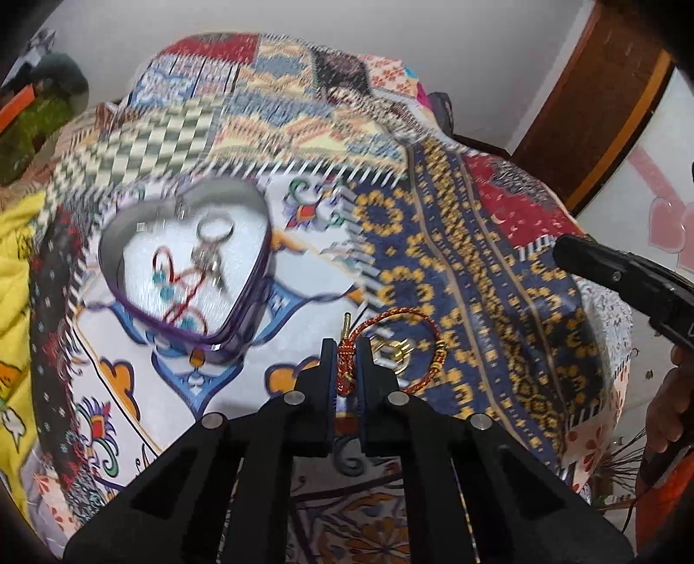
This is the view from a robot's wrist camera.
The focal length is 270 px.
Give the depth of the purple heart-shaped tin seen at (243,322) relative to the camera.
0.113 m.
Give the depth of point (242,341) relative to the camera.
0.120 m.
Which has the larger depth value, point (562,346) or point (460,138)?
Point (460,138).
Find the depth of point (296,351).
0.126 m.
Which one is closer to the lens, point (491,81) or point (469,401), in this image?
Point (469,401).
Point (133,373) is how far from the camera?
0.090 m.
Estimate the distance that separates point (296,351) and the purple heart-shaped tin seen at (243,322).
0.030 m.
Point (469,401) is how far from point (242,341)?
0.128 m.
